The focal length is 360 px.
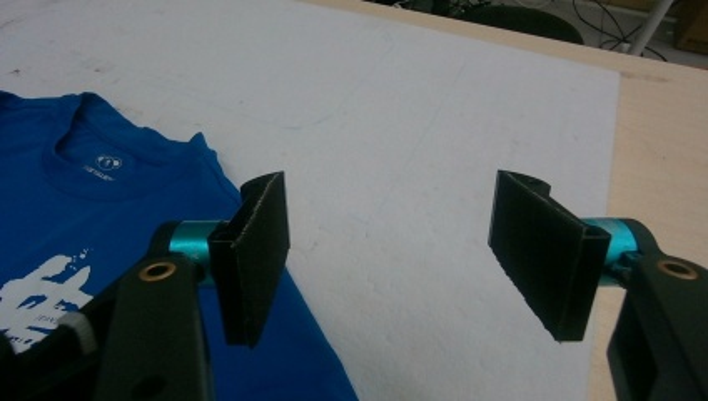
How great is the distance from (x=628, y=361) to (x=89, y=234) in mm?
248

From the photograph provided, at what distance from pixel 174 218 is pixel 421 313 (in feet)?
0.488

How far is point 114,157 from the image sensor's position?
0.246m

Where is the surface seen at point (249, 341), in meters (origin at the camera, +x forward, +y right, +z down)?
(0.076, -0.022, 0.030)

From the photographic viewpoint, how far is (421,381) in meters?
0.157

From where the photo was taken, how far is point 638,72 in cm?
31.5

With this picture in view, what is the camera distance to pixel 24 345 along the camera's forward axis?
168 mm

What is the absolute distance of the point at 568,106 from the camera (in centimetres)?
28.3

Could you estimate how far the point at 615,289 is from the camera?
0.183 metres

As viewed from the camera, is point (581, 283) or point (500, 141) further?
point (500, 141)

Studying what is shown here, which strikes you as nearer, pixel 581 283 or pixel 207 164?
pixel 581 283

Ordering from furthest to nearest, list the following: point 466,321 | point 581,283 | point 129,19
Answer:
point 129,19
point 466,321
point 581,283

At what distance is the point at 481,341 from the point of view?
168mm

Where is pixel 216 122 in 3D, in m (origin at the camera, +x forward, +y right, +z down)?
(0.277, -0.105, -0.059)

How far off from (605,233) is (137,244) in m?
0.216

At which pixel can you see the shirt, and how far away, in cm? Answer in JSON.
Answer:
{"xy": [84, 218], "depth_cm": 21.6}

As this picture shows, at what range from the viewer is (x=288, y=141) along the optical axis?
26.2cm

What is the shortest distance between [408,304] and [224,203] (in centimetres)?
11.6
